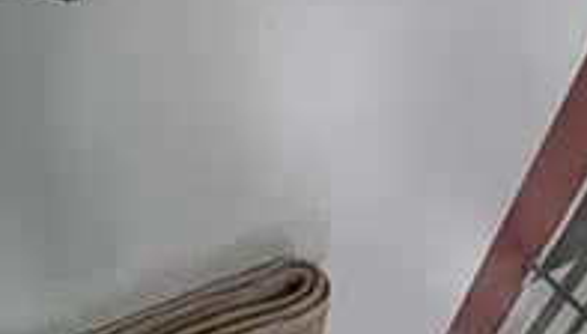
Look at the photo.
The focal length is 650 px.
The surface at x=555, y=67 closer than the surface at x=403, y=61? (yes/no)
no

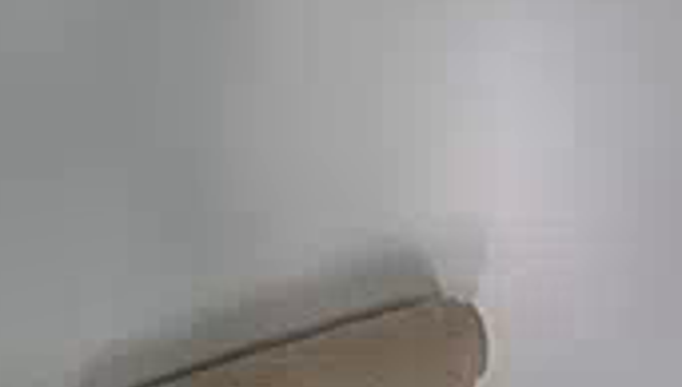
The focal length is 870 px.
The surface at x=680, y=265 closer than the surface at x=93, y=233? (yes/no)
no

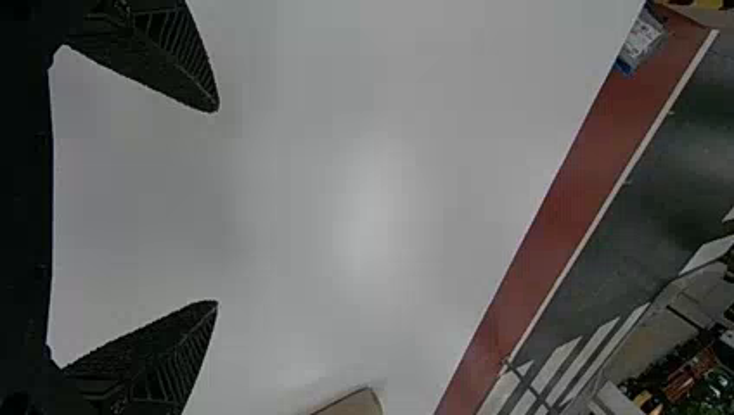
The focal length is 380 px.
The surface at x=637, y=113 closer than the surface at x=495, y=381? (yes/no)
yes

